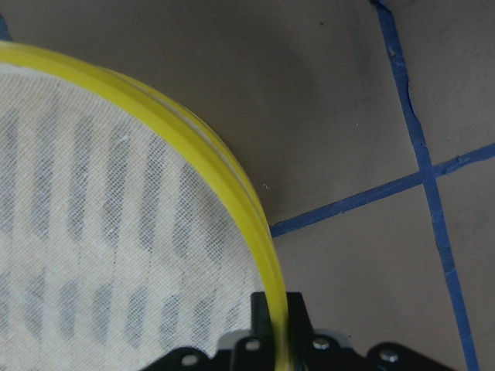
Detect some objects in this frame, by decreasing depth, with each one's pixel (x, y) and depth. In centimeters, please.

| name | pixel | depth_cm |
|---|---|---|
| blue tape | [325, 212] | 27.1 |
| blue tape | [427, 171] | 26.8 |
| blue tape | [476, 153] | 26.6 |
| blue tape | [5, 35] | 23.1 |

